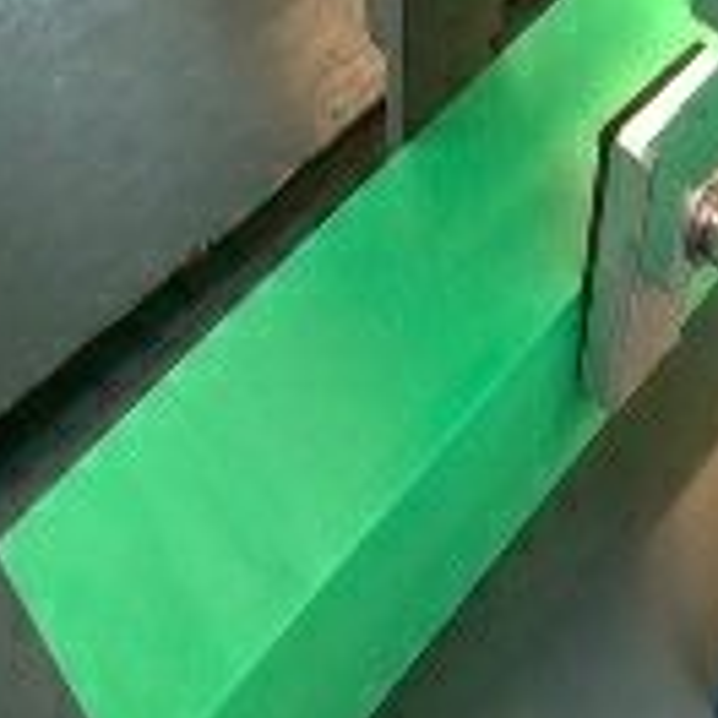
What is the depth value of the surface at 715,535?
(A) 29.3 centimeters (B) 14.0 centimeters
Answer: (B) 14.0 centimeters
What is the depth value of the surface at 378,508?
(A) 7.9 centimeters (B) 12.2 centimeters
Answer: (B) 12.2 centimeters
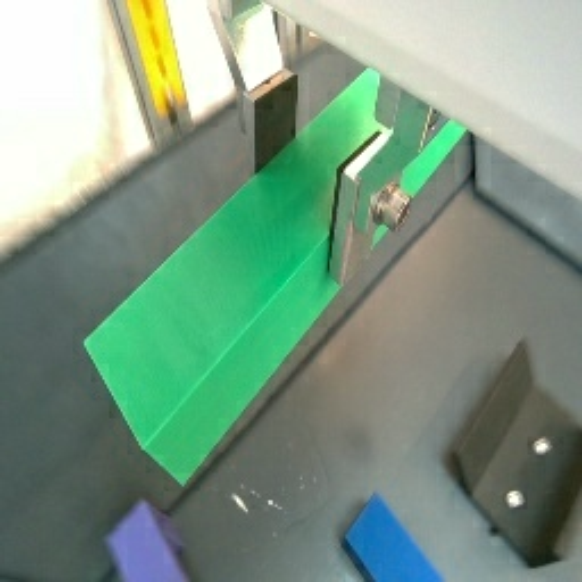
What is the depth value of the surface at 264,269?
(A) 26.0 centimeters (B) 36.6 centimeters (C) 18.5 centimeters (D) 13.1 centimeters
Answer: (D) 13.1 centimeters
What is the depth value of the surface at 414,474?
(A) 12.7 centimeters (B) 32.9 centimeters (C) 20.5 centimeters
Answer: (B) 32.9 centimeters
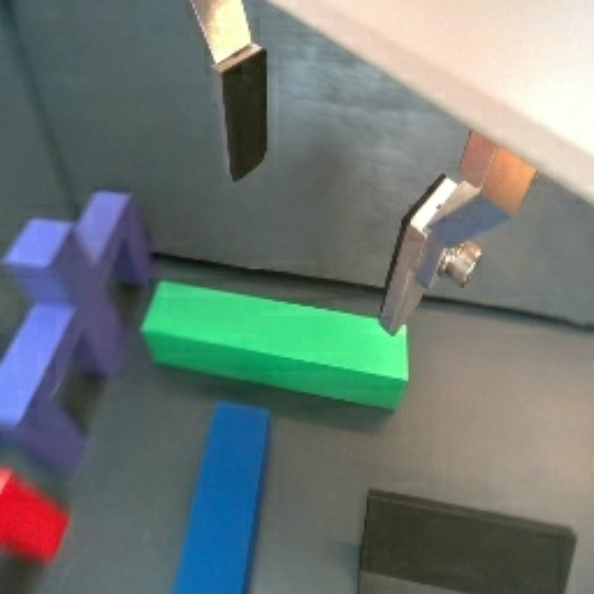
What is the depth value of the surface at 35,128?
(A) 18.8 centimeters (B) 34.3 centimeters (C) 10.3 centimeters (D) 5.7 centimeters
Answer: (B) 34.3 centimeters
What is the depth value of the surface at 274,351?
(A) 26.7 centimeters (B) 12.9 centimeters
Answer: (A) 26.7 centimeters
